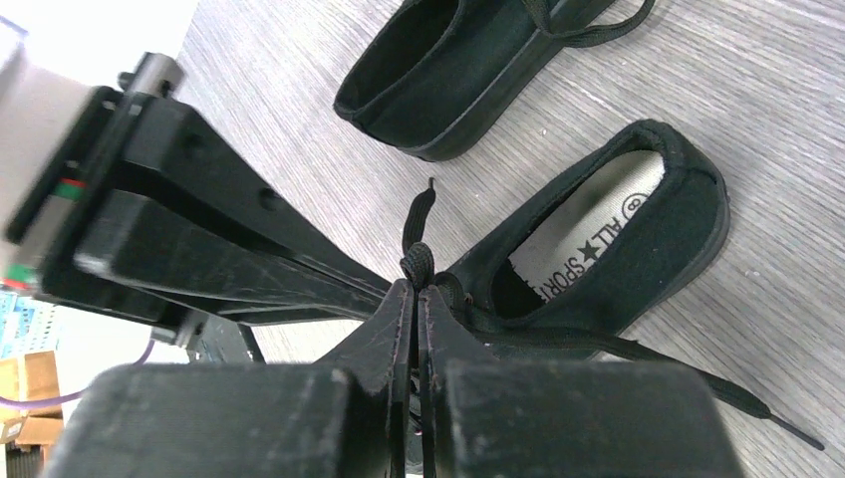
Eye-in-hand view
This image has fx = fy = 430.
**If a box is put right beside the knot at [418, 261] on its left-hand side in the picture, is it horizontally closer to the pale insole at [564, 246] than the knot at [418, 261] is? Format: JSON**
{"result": "no"}

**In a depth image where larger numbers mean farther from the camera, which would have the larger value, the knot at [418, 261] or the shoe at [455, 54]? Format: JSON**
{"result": "the shoe"}

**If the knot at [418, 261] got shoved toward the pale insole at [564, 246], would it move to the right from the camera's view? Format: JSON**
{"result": "yes"}

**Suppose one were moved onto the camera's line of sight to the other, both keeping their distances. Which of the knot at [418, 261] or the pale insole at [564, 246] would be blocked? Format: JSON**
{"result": "the pale insole"}

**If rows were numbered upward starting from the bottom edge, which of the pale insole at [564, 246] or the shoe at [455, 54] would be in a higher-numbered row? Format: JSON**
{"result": "the shoe"}

